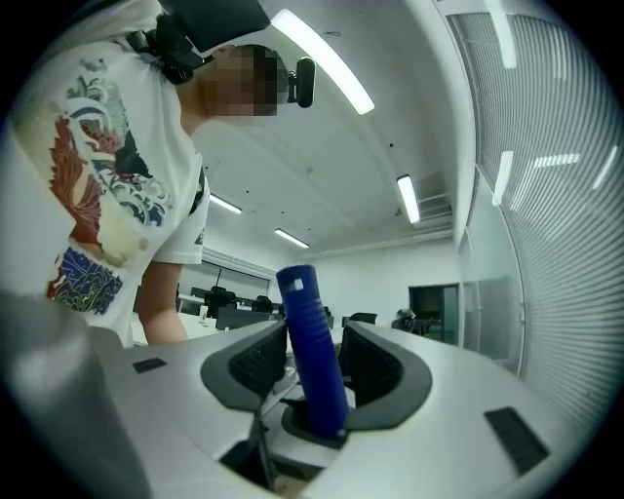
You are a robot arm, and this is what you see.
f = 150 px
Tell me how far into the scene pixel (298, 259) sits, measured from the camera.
596 centimeters

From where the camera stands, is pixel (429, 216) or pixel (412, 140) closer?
pixel (412, 140)

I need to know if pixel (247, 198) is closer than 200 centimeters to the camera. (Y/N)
N

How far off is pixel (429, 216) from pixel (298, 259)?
470 centimeters

